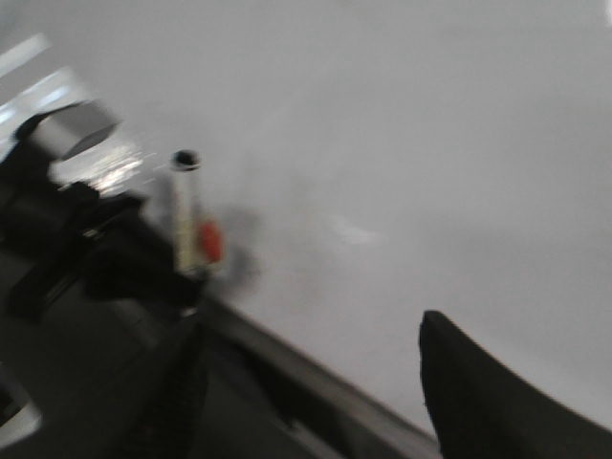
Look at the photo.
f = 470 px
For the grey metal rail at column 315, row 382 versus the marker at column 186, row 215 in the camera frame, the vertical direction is down.
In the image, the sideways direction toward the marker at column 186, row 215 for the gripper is left.
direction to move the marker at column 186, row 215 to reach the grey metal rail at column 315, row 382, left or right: right
